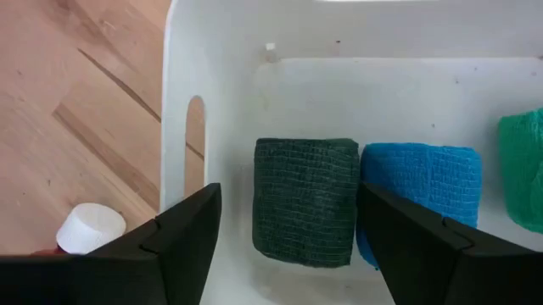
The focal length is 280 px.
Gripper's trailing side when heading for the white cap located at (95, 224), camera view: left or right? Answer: right
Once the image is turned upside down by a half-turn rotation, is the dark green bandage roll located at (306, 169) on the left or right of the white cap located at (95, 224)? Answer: left
